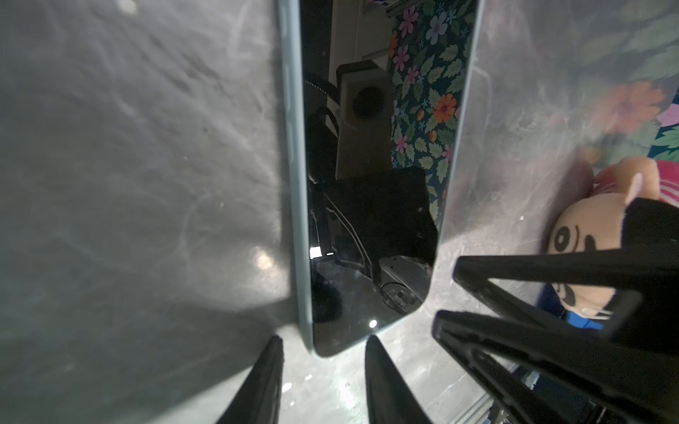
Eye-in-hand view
Checking: how far is the table at (147, 184) from my camera right now? Round it.
=> 6 cm
Where along the depth axis is the phone at (367, 220), counting from the camera? Round it.
=> 9 cm
What is the depth value of the spot at (318, 53)? Round it.
=> 7 cm
What is the distance between the camera and the spot at (440, 157)? Round it.
=> 10 cm
Is the spot at (521, 126) set back farther from the camera than the spot at (307, 45)?
=> yes
What is the depth value of the spot at (187, 260)? Round it.
=> 7 cm
How long would a straight line from the spot at (187, 260) to the spot at (75, 24) be? Round it.
=> 6 cm
Which one is more distant from the lens: the spot at (75, 24) or the spot at (514, 141)?
=> the spot at (514, 141)
